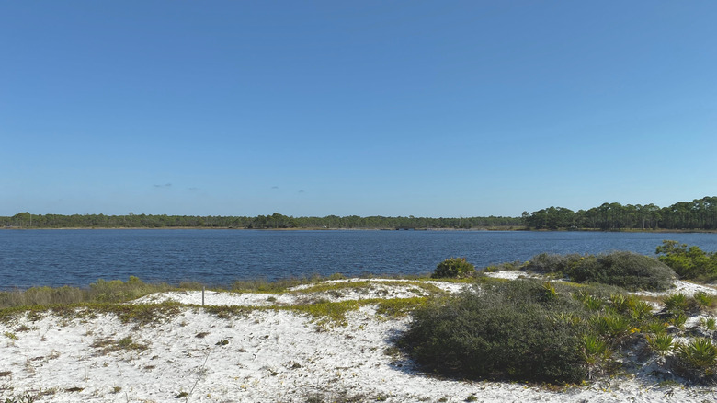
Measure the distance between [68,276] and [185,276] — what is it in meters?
9.22

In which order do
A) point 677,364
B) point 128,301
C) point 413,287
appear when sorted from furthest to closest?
point 413,287 > point 128,301 > point 677,364

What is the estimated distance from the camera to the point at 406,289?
1969cm

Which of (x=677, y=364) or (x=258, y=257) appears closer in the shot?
(x=677, y=364)

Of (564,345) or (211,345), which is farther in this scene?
(211,345)

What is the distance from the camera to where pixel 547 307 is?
11.1 meters

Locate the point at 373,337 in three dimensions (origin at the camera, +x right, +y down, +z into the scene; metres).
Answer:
(0.45, 4.00, 11.77)

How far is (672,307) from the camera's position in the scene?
36.6 ft

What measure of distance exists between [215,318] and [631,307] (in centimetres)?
1212

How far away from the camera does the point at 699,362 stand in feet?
25.5

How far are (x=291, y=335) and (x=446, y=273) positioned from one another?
17999mm

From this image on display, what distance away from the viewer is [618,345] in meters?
9.02

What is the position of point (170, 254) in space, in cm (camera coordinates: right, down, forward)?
(-2489, 700, 5281)

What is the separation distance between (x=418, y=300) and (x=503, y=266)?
20252 mm

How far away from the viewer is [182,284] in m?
24.2

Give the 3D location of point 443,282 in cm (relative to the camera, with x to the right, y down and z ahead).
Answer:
(496, 469, 2328)

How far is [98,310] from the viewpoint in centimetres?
1343

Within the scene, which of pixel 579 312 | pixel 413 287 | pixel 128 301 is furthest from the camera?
pixel 413 287

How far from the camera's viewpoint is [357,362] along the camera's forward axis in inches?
391

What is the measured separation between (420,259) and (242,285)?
26.6 m

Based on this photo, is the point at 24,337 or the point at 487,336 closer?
the point at 487,336

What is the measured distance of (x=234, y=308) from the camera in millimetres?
13852

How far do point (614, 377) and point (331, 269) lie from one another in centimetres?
3052
